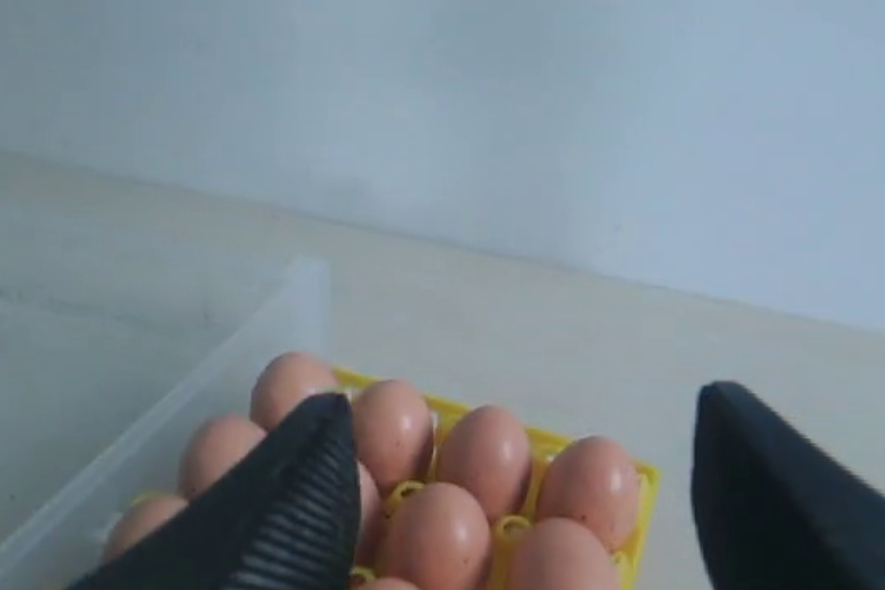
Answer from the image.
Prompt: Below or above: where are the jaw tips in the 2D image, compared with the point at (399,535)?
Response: Above.

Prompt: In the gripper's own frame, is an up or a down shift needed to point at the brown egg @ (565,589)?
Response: Down.

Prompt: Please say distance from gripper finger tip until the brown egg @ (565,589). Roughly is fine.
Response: 205 mm.

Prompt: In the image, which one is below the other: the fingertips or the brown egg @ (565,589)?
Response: The brown egg @ (565,589).

